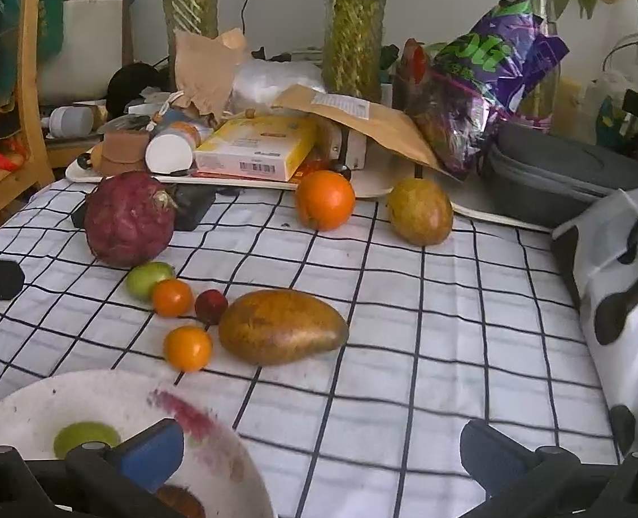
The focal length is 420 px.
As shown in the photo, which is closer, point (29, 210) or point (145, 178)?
point (145, 178)

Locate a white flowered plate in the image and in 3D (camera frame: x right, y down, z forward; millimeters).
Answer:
(18, 408), at (-174, 79, 187)

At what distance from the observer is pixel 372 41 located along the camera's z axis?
0.473 m

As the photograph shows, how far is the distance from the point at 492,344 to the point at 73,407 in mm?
266

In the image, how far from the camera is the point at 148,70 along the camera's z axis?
838 mm

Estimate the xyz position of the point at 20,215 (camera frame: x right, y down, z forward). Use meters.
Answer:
(-0.357, -0.066, 0.418)

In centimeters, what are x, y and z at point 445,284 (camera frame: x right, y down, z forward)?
(9.7, 1.8, 31.7)

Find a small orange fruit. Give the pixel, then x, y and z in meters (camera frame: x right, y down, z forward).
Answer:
[188, 347], at (-0.078, 0.052, 0.241)

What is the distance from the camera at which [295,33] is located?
96.9cm

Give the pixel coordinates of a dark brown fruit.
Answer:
[185,501]

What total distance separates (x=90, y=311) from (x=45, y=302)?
54 mm

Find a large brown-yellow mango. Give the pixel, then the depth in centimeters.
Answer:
(282, 326), 23.8 centimeters

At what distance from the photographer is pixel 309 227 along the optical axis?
37.2cm

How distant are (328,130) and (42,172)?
71.4 centimetres

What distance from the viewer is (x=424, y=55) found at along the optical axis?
73.5 centimetres

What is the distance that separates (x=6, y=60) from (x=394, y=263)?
934 millimetres

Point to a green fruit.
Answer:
(81, 438)

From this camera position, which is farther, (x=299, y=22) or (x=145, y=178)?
(x=299, y=22)

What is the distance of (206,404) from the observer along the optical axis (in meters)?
0.230

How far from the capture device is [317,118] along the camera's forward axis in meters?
0.488

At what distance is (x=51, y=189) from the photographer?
0.457 m

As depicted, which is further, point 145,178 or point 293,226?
point 293,226

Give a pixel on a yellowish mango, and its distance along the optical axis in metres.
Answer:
(420,212), 0.335 metres
